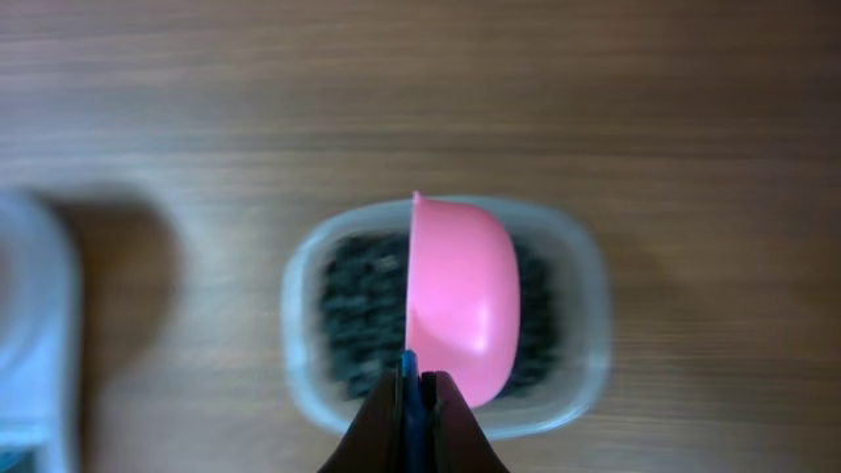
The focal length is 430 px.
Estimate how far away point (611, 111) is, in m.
0.294
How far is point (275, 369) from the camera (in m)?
0.288
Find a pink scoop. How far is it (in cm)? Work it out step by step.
Pixel: (463, 300)
Edge pixels: (407, 298), (518, 303)
Apparent size = sqrt((518 - 407)^2 + (303 - 298)^2) = 111 px
True size: about 3.6 cm
Distance = focal length * true size / apparent size = 430 * 3.6 / 111 = 13.9 cm
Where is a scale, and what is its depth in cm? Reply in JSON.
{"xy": [40, 264], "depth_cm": 27.4}
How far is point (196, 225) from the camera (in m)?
0.301
